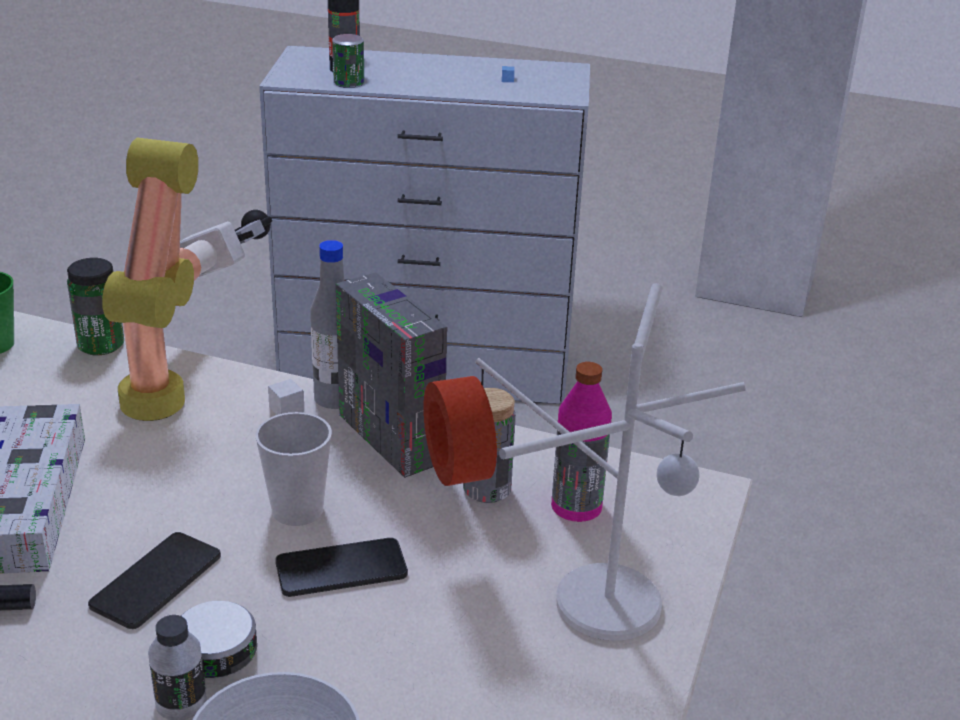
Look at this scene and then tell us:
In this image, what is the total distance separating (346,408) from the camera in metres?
1.669

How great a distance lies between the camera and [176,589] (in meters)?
1.383

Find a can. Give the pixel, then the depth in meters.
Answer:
(223,636), 1.286 meters

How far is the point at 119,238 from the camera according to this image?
4.136m

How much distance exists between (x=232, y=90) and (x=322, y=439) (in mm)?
4157

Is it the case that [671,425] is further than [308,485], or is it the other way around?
[308,485]

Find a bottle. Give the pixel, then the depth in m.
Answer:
(572, 464), 1.478 m

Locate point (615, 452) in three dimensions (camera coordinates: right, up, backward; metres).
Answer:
(0.176, -0.120, -1.645)

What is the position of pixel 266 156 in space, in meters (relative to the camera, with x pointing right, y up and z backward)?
(-0.521, 0.496, -3.080)

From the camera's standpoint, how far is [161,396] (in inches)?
65.28

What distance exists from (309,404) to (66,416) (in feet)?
1.041

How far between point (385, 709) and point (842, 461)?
2.192 metres

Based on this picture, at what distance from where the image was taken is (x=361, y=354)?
1585 mm

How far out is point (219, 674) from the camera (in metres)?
1.277

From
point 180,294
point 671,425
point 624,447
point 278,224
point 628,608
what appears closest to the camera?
point 671,425

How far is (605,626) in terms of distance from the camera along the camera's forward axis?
4.419 ft

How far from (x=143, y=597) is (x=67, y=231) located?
3046 millimetres

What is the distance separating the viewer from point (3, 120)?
16.364ft

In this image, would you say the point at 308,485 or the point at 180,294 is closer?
the point at 308,485
